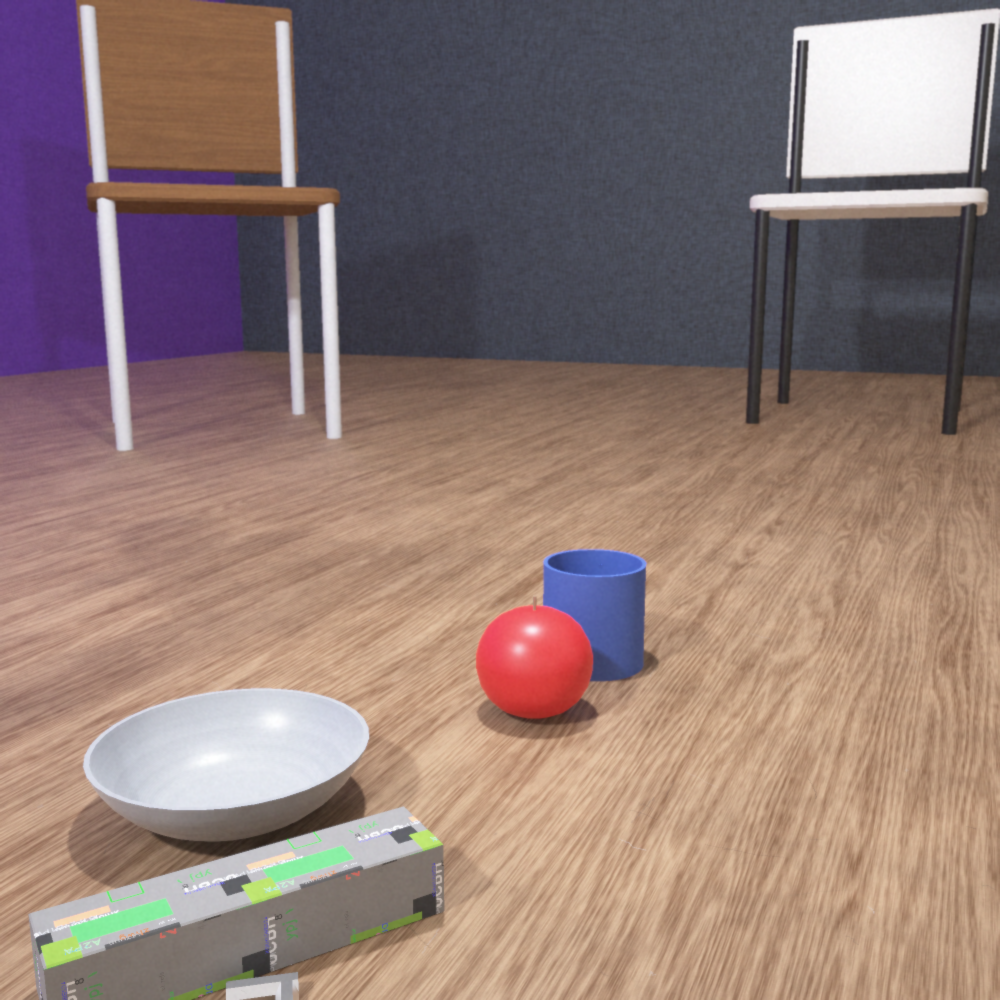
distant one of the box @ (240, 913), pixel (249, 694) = Pixel (249, 694)
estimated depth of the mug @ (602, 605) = 79.4 centimeters
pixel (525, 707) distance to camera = 71.3 centimeters
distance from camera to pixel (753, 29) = 326.5 centimeters
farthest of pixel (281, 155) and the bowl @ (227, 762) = Pixel (281, 155)
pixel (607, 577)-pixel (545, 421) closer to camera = Pixel (607, 577)
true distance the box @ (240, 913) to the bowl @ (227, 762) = 21.1 centimeters
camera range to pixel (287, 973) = 45.7 centimeters
